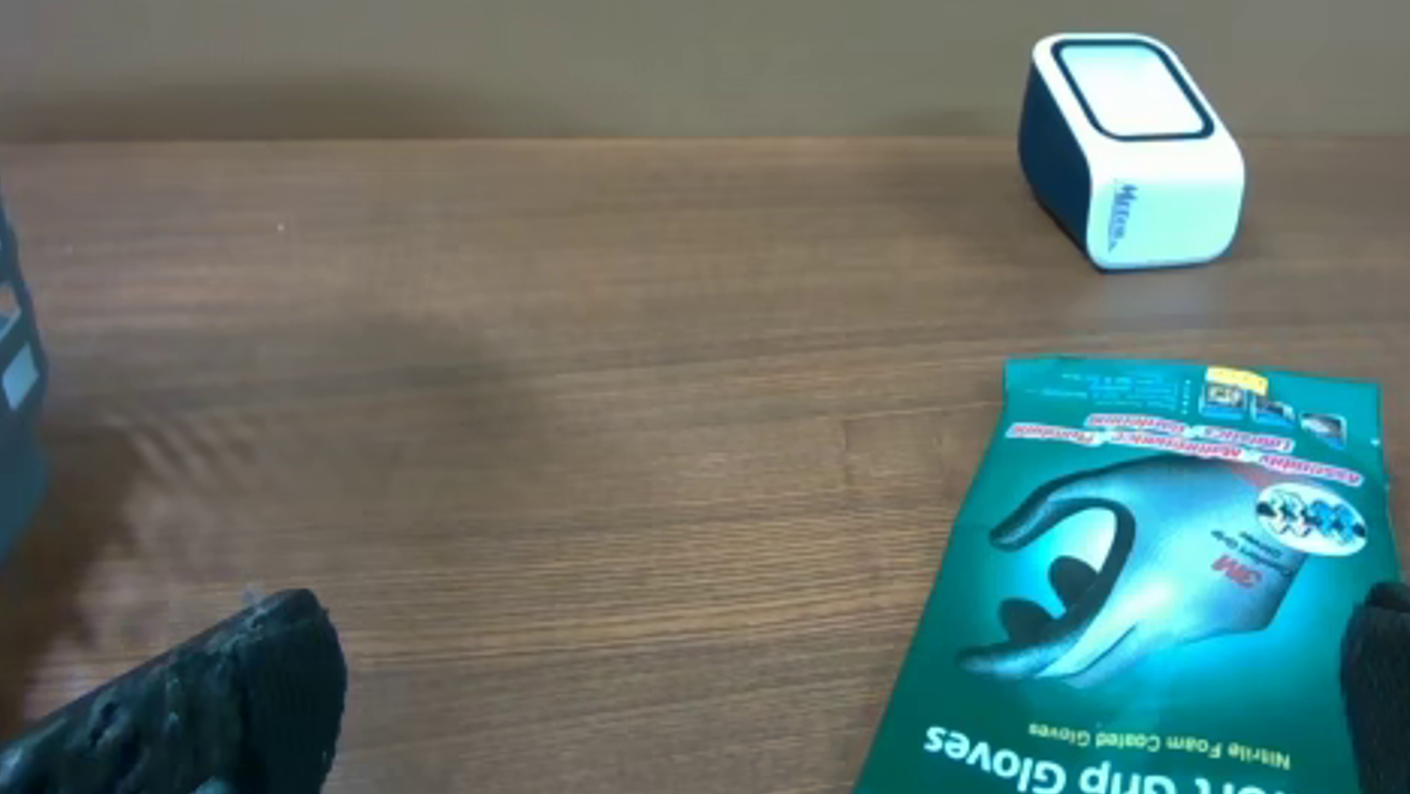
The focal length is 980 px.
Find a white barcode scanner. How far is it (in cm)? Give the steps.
Position in the image: (1130, 155)
Opposite edges: (1022, 152), (1239, 152)
Size in pixels = 1239 − 1022 = 217 px
Actual size ≈ 11.6 cm
Depth = focal length × actual size / size in pixels = 980 × 11.6 / 217 = 52.4 cm
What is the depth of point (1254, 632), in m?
0.274
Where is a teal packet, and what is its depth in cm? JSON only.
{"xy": [1118, 695], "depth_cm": 26.4}
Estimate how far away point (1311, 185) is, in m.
0.621
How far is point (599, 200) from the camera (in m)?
0.536
